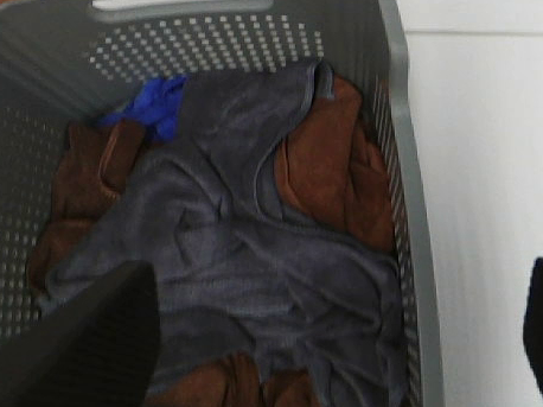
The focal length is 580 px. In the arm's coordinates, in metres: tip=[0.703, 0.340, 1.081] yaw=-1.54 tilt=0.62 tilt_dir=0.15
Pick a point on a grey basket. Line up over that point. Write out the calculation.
Grey basket: at (50, 58)
Spot straight below the gripper: (367, 302)
Offset right in the image: about -0.217 m
Offset up in the image: about 0.162 m
Image right, in the arm's axes = (cos(yaw), sin(yaw)) = (cos(-1.54), sin(-1.54)) = (0.031, -1.000)
Image up, in the arm's axes = (-sin(yaw), cos(yaw)) = (1.000, 0.031)
Move = offset right * image right + offset up * image up = -0.217 * (0.031, -1.000) + 0.162 * (1.000, 0.031) = (0.155, 0.222) m
New position = tip + move = (0.703, 0.340) + (0.155, 0.222) = (0.858, 0.562) m
Length of the move = sqrt(0.155^2 + 0.222^2) = 0.271 m
Already lined up (within 0.02 m)? 0.271 >= 0.02, so no
